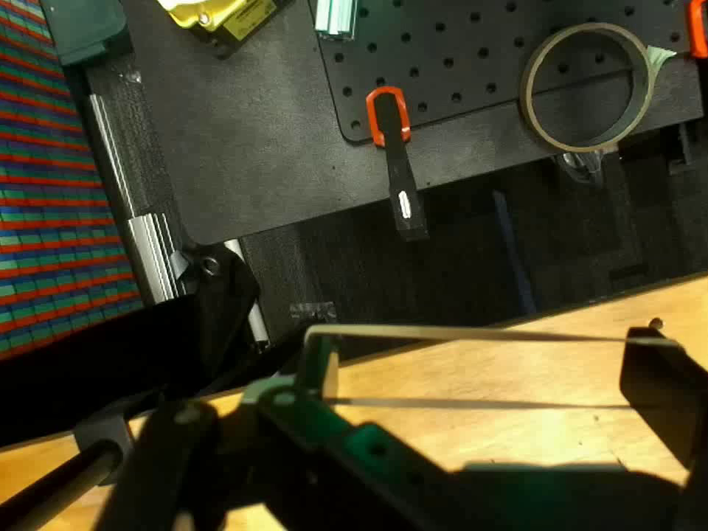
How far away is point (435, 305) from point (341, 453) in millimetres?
1261

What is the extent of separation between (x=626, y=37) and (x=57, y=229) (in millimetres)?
1079

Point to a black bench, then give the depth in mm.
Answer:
[251,133], 430 mm

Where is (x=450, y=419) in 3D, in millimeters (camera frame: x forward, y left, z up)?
(410, -74, -118)

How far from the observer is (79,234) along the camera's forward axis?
3.835 ft

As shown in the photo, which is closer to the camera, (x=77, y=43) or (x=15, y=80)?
(x=15, y=80)

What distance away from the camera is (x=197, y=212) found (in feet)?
1.459

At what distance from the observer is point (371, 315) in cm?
136.2

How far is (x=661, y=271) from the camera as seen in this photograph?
1249 millimetres

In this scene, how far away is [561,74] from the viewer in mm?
379

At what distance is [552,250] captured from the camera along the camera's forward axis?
4.193 ft

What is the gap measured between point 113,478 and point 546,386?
36.1cm

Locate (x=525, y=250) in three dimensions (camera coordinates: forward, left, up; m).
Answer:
(1.287, -0.414, 0.036)

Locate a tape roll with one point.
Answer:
(644,82)

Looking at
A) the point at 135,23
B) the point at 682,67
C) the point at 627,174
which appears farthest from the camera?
the point at 627,174

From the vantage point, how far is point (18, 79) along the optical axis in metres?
1.136

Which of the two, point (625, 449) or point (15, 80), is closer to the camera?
point (625, 449)

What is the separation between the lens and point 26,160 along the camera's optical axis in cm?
108.9

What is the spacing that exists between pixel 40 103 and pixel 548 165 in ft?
3.708
